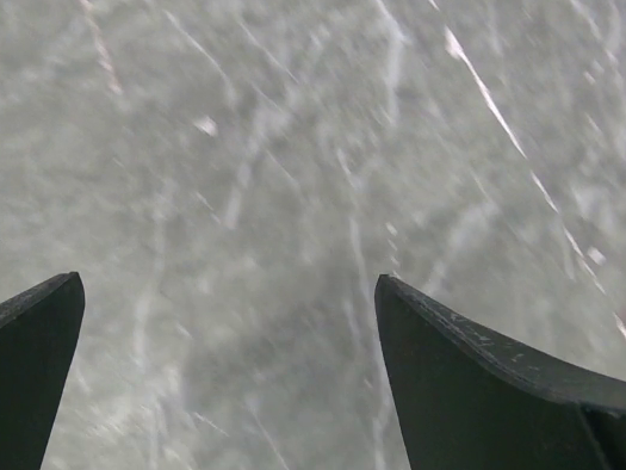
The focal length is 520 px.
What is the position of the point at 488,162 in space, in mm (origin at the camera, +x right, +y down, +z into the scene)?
(112, -47, 350)

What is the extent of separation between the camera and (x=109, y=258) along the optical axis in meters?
0.311

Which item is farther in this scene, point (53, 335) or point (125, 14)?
point (125, 14)

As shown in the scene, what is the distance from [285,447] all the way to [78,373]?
131 millimetres

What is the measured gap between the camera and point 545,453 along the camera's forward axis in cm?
7.0

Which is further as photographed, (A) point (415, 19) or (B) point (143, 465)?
(A) point (415, 19)

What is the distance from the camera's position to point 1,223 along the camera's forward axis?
12.09 inches

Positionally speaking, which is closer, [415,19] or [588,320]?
[588,320]

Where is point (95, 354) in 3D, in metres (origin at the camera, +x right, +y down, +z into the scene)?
(-0.131, 0.073, 0.299)

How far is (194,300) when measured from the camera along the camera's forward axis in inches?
12.28

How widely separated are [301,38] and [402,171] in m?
0.115

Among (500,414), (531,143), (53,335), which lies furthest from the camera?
(531,143)

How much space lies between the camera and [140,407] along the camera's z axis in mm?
296

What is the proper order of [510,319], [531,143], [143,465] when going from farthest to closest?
[531,143] → [510,319] → [143,465]

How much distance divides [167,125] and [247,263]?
0.106 m

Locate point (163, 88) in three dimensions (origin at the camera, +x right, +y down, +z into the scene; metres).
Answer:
(-0.101, -0.099, 0.336)

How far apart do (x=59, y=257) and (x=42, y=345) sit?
8.48 inches

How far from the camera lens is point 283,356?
1.022ft

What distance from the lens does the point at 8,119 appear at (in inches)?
12.61

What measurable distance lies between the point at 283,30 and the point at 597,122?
218mm

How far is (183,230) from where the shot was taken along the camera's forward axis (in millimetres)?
319

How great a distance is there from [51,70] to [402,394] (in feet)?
1.053

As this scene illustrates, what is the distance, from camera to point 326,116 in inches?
13.55
